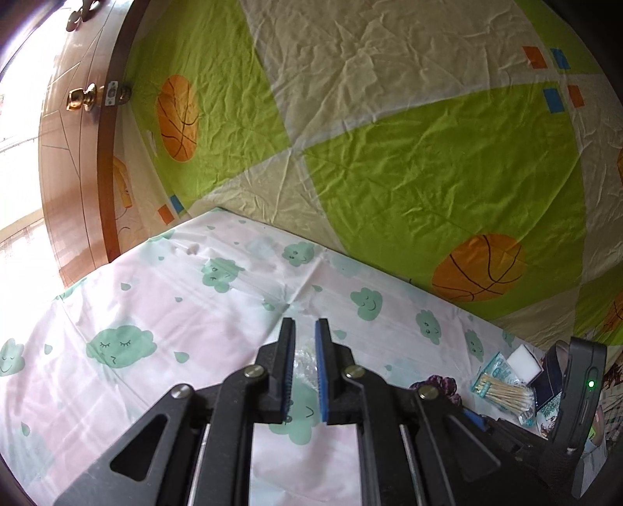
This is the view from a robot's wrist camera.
| foreground pick, the spot at pixel column 446, row 107 vs the spot at pixel column 264, row 435 | spot at pixel column 264, row 435 |
| the spot at pixel column 419, row 396 distance from lens (inches) | 2.5 |
| the spot at pixel column 454, row 384 distance to camera (inches) | 6.7 |
| the spot at pixel column 218, row 372 distance from viewpoint (inches) | 6.6 |
| depth at the spot at pixel column 375, row 308 (inches) | 11.5 |
| measured distance the spot at pixel column 419, row 396 to the spot at pixel column 264, row 435 (inches) | 4.8 |
| estimated depth of the spot at pixel column 165, row 277 (inches) | 9.1 |
